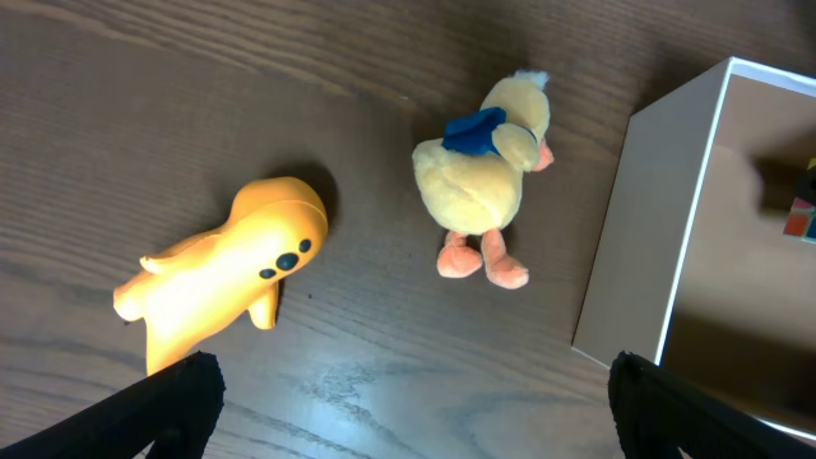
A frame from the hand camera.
(1) Sweeping your eyes across this photo in one direction, from which side, right or left, should you start so that the yellow plush duck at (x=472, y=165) is seen before the orange toy?
Solution: right
(2) Quick one, camera's view: which side of the orange toy is farther from the gripper, right or left?
Solution: left
